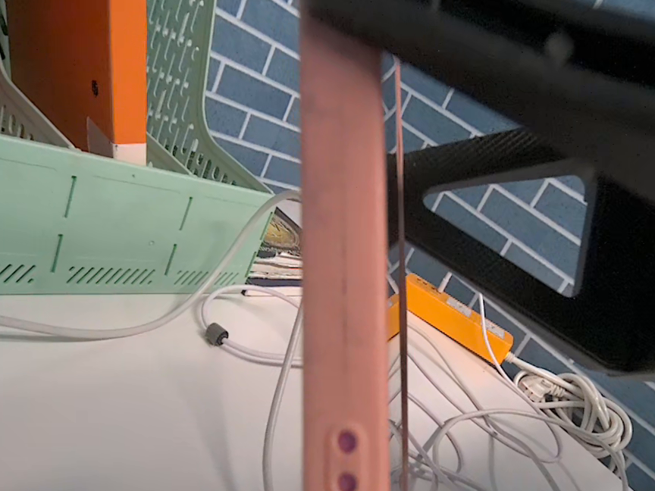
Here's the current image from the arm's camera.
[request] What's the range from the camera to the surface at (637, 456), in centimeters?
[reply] 54.6 centimeters.
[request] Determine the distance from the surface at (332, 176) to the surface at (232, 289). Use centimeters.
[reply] 35.9 centimeters.
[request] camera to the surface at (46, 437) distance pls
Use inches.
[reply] 9.1 inches.
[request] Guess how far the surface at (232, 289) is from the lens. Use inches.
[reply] 16.5 inches.
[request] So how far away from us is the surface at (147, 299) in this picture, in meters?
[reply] 0.366 meters.
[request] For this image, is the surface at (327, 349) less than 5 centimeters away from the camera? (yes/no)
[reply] No.
